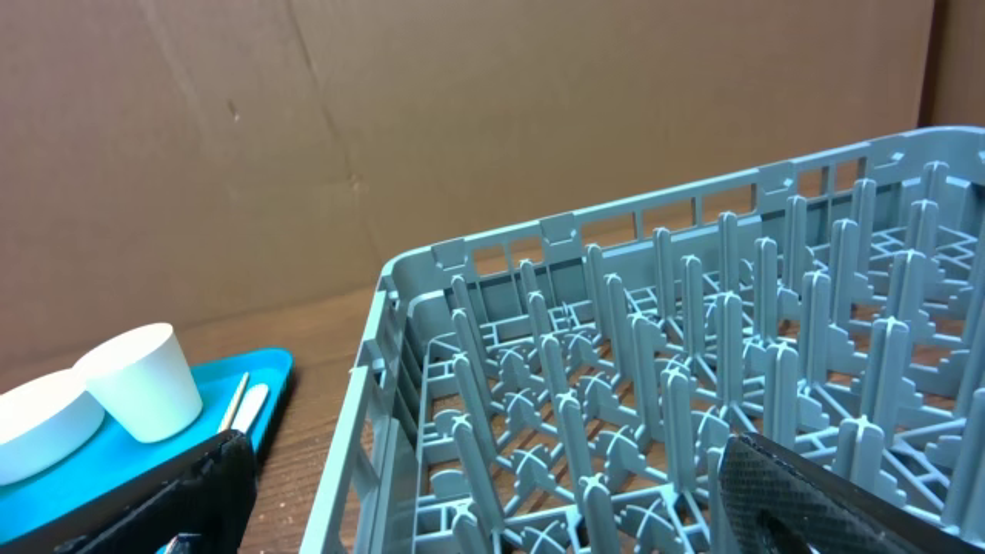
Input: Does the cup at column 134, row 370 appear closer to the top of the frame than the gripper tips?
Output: Yes.
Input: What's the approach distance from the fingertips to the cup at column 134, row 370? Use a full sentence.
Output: Measured along the approach axis, the fingertips are short of the cup at column 134, row 370 by 25.3 centimetres.
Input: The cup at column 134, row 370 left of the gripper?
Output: Yes
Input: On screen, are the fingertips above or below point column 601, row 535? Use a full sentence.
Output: In the picture, the fingertips are above point column 601, row 535.
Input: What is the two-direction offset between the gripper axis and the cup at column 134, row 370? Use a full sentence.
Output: To line the gripper up with the cup at column 134, row 370 in its own frame, it should move 28.3 centimetres left and 16.1 centimetres down.
